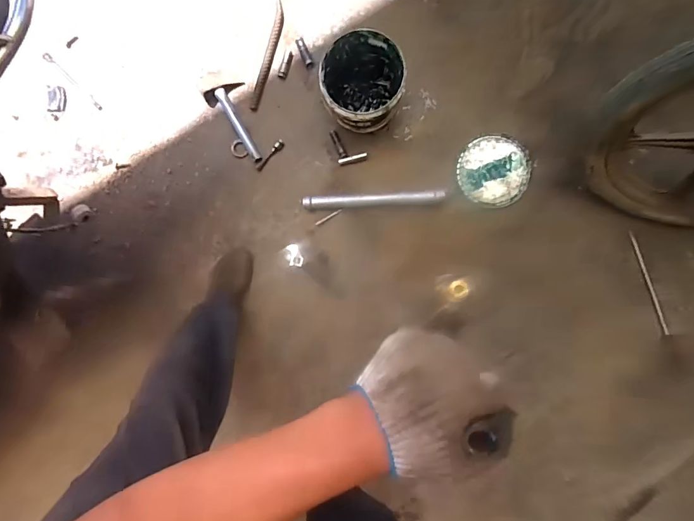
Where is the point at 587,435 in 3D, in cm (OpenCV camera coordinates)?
(62.4, 45.3, 105.8)

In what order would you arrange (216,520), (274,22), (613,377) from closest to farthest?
(216,520) → (613,377) → (274,22)

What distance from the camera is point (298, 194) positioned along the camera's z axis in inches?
44.11

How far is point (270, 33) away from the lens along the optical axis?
1132 millimetres

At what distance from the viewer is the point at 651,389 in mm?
1113

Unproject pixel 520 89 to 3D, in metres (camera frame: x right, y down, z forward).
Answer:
(0.474, -0.469, 1.099)

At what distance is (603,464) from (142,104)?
1.580 meters

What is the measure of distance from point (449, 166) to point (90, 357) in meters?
1.082

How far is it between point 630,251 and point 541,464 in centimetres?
61.6

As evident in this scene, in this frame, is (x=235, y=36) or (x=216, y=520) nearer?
(x=216, y=520)

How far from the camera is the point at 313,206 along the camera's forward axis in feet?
3.562

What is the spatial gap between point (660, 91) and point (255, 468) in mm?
860

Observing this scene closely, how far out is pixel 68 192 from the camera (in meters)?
1.140

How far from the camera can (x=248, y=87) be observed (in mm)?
1126

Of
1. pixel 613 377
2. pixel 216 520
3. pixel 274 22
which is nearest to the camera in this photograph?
pixel 216 520

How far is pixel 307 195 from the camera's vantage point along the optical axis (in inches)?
43.95

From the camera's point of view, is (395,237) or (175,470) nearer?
(175,470)

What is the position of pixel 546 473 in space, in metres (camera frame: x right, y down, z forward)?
(0.536, 0.574, 1.098)

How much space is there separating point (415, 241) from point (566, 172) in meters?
0.421

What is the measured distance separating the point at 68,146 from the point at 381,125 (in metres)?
0.902

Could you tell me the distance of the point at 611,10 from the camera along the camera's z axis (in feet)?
3.462

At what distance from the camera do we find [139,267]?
1109mm
